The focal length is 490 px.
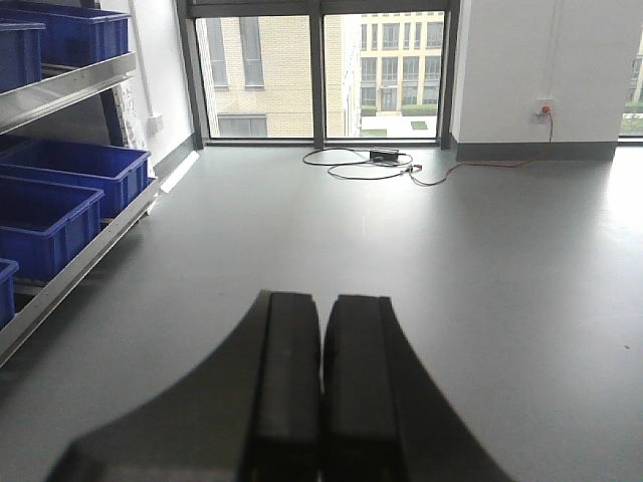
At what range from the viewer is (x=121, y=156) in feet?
6.880

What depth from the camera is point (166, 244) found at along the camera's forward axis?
7.036 ft

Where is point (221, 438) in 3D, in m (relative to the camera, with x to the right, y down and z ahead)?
(-0.013, 0.031, 0.070)

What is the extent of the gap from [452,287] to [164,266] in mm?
1105

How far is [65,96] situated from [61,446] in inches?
40.00

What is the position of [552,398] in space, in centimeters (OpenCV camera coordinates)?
(61.3, 46.1, 127.3)

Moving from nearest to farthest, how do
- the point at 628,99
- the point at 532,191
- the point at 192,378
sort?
the point at 192,378 < the point at 532,191 < the point at 628,99

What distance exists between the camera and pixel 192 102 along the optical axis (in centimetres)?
314.9

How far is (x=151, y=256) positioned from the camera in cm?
204.6

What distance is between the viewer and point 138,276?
190.7 centimetres

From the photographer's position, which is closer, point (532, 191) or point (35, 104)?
point (35, 104)

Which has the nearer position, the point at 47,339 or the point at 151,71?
the point at 47,339

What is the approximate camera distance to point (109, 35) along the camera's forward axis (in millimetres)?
1893

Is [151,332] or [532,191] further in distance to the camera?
[532,191]

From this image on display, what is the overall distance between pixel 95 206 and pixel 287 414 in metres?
1.764

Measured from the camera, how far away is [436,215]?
2.265 m

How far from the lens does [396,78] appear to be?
3083mm

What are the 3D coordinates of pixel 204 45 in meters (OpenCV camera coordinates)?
(-0.687, -1.104, 3.190)

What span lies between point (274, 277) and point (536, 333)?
89.3cm

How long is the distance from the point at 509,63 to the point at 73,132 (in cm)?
232.1

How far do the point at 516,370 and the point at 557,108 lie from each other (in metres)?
1.992

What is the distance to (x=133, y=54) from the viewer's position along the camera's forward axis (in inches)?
80.82

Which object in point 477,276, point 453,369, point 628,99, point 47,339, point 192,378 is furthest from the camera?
point 628,99
